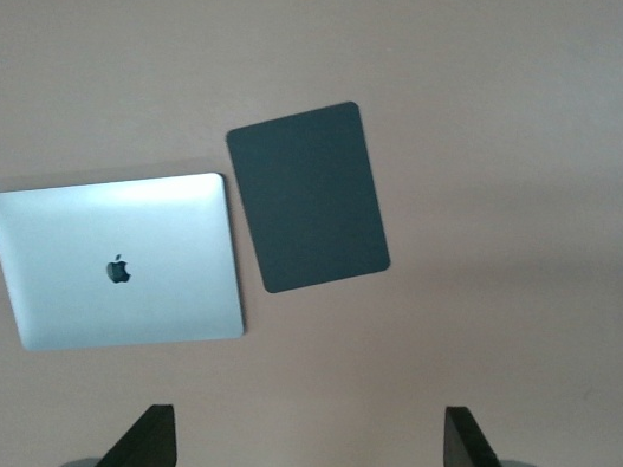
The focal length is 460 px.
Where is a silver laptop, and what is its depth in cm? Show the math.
Pixel: (110, 264)
Opposite edges: (4, 275), (233, 254)
Apparent size = √((233 − 4)² + (275 − 254)²) = 230 px
True size ≈ 30.6 cm
Depth = focal length × true size / apparent size = 460 × 30.6 / 230 = 61.2 cm
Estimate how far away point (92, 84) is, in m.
0.543
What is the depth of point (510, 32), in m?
0.514
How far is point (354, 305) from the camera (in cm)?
58.9
